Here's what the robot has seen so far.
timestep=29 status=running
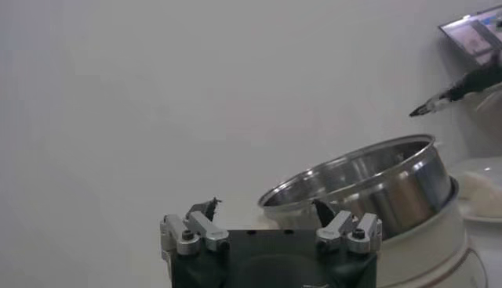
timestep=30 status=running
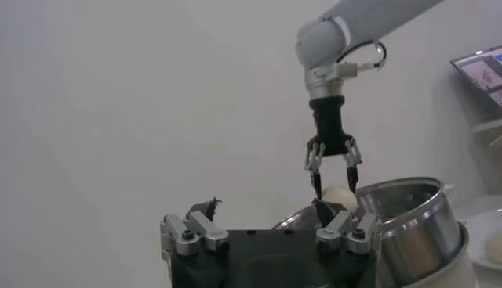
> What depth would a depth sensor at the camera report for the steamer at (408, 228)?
Approximately 11.7 inches.
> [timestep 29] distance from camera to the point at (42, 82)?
It's 24.6 inches away.
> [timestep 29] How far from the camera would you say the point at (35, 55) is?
Somewhere near 24.5 inches.
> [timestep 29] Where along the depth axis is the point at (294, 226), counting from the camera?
It's roughly 13.2 inches from the lens.
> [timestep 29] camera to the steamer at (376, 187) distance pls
Depth: 11.4 inches.
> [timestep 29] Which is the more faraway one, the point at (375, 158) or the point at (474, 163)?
The farther one is the point at (474, 163).
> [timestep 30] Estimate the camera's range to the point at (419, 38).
Looks like 36.5 inches.
